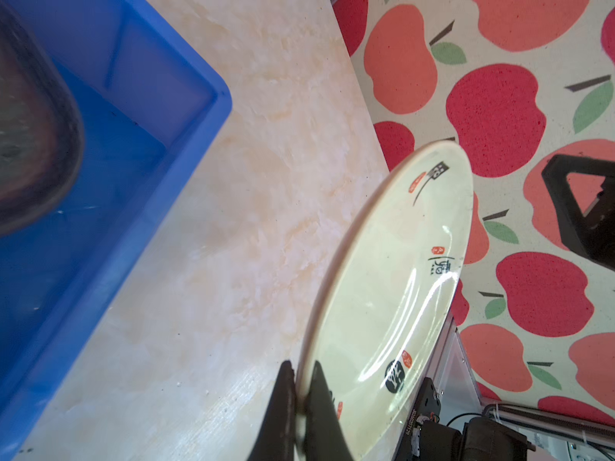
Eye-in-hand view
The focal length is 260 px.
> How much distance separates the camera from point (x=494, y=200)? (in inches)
About 20.7 inches.
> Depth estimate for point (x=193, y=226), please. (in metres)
About 0.245 metres.
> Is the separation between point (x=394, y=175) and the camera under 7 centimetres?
Nope.
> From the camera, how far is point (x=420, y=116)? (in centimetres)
About 54.6 centimetres.
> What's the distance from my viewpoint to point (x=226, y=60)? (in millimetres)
About 302 millimetres.
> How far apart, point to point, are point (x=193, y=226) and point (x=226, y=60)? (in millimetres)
About 196 millimetres.
